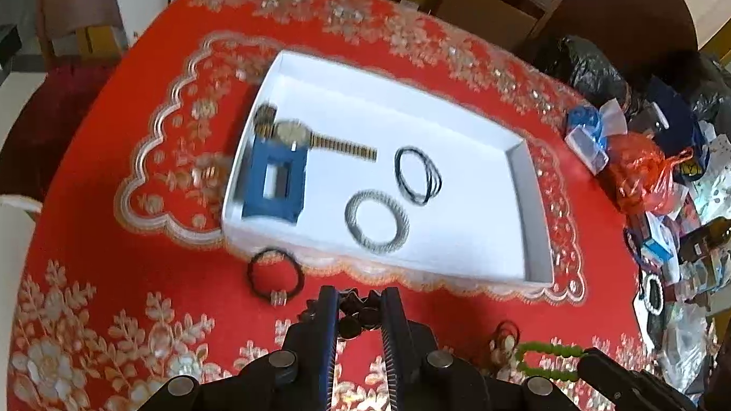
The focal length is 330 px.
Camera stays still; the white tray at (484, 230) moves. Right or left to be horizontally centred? Left
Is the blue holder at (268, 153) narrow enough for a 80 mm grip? Yep
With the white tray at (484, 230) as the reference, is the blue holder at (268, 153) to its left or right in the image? Left
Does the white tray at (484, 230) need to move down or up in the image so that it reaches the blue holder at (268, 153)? Up
